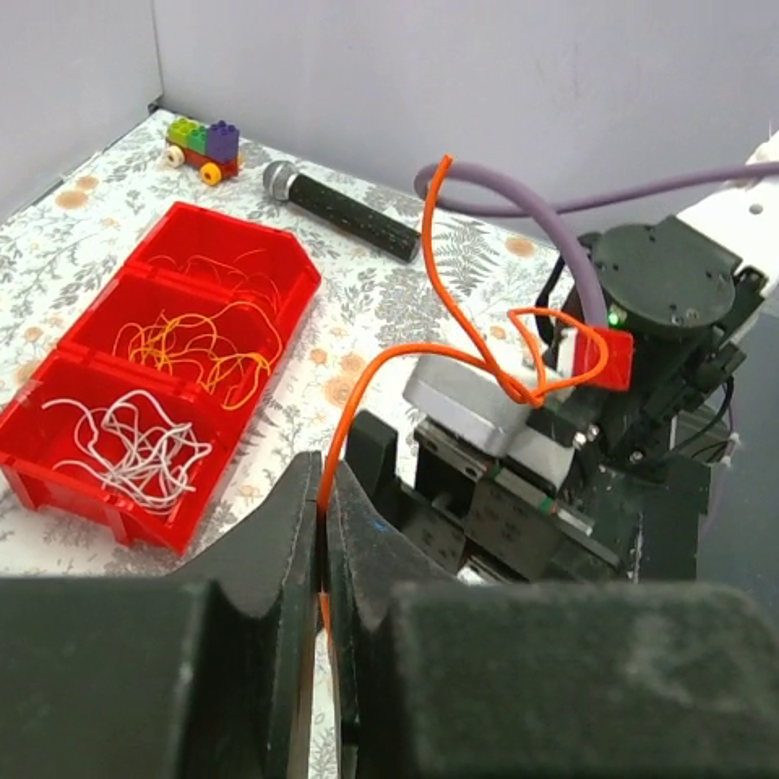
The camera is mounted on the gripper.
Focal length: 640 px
**Quick check: width of the red plastic compartmented tray (cm)? Answer in JSON.**
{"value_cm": 18.2}

**Where along the depth axis is the red plastic compartmented tray, counting from the camera (cm)? Answer in JSON.**
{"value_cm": 75.8}

